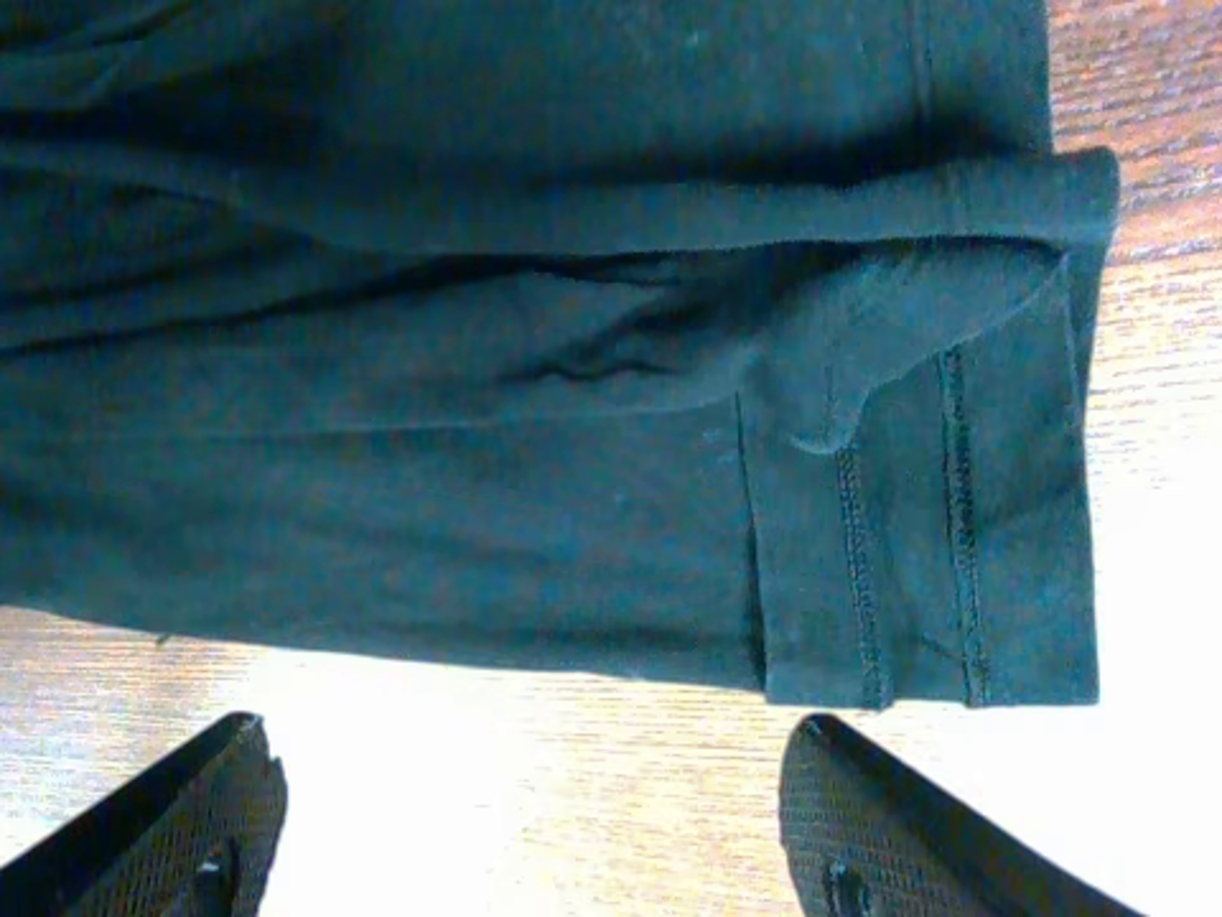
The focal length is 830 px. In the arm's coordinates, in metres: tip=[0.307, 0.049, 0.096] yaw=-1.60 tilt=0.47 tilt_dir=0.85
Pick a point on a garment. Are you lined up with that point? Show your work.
Garment: pixel (436, 329)
Where the gripper would land: (694, 547)
Offset right in the picture ≈ -0.064 m
Offset up in the picture ≈ 0.050 m
Picture right, in the arm's axes = (cos(yaw), sin(yaw)) = (cos(-1.60), sin(-1.60)) = (-0.029, -1.000)
Picture up, in the arm's axes = (-sin(yaw), cos(yaw)) = (1.000, -0.029)
Move = offset right × picture right + offset up × picture up = -0.064 × (-0.029, -1.000) + 0.050 × (1.000, -0.029) = (0.052, 0.063) m
New position = tip + move = (0.307, 0.049) + (0.052, 0.063) = (0.359, 0.112) m
Distance to move = √(0.052² + 0.063²) = 0.082 m
Lined up (within 0.02 m)? 0.082 ≥ 0.02, so no
